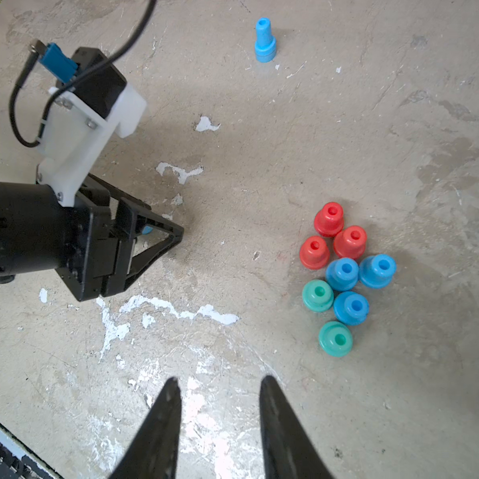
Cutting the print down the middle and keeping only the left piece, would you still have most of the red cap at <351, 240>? no
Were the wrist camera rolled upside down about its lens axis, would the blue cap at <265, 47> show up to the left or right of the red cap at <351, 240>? right
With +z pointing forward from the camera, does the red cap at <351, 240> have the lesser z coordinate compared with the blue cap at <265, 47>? yes
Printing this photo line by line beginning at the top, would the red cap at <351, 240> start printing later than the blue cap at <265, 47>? yes
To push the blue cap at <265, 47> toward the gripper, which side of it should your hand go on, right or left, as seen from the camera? right
